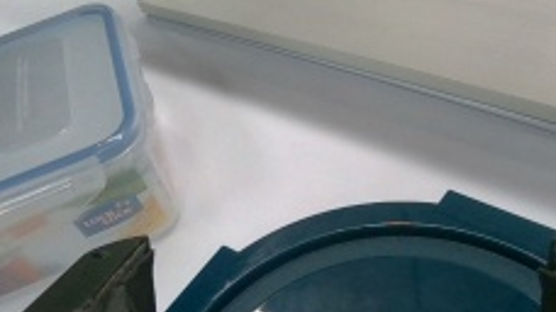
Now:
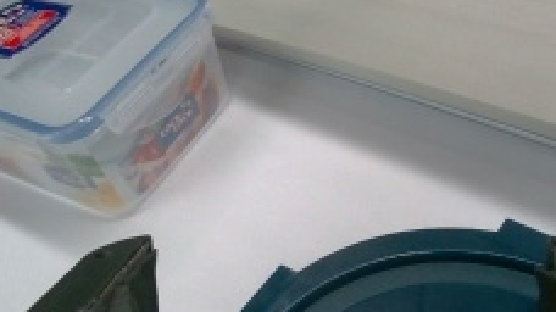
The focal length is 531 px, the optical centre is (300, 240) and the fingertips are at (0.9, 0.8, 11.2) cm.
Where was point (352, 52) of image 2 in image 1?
[314, 32]
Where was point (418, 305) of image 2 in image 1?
[356, 280]
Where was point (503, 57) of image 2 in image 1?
[464, 31]
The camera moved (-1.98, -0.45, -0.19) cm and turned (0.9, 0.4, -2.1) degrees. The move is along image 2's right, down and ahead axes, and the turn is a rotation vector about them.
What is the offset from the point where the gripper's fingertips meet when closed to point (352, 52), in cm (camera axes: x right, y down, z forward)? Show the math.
Match in image 1: (314, 32)
Lens distortion: small
With the camera's turn undone = (314, 32) rotated by (-0.9, -0.4, 2.1) degrees = (318, 42)
Disparity in x = 318 - 352 = -34 px
Pixels from centre = 318 - 300 = 18 px
Depth = (focal length * move right - pixels from centre * move ahead) / disparity = (531 * (-1.98) - 18 * (-0.19)) / (-34) = (-1051.38 - (-3.42)) / (-34) = -1047.96 / (-34) = 30.8 cm
Right of the camera = (x - centre x) * depth / focal length = (352 - 300) * 30.8 / 531 = 3.0 cm
Down from the camera = (y - centre y) * depth / focal length = (52 - 240) * 30.8 / 531 = -10.9 cm
Offset = (right, down, depth) - fingertips = (3.0, -10.9, 30.8) - (0.9, 0.8, 11.2) = (2.1, -11.7, 19.6) cm
Between the fingers? no
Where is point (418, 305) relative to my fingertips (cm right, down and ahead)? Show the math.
Match in image 1: (356, 280)
Lens distortion: small
With the camera's turn undone = (356, 280) rotated by (-0.9, -0.4, 2.1) degrees = (351, 290)
Disparity in x = 351 - 418 = -67 px
Pixels from centre = 351 - 300 = 51 px
Depth = (focal length * move right - pixels from centre * move ahead) / disparity = (531 * (-1.98) - 51 * (-0.19)) / (-67) = (-1051.38 - (-9.69)) / (-67) = -1041.69 / (-67) = 15.5 cm
Right of the camera = (x - centre x) * depth / focal length = (418 - 300) * 15.5 / 531 = 3.4 cm
Down from the camera = (y - centre y) * depth / focal length = (305 - 240) * 15.5 / 531 = 1.9 cm
Offset = (right, down, depth) - fingertips = (3.4, 1.9, 15.5) - (0.9, 0.8, 11.2) = (2.5, 1.1, 4.3) cm
Between the fingers? no
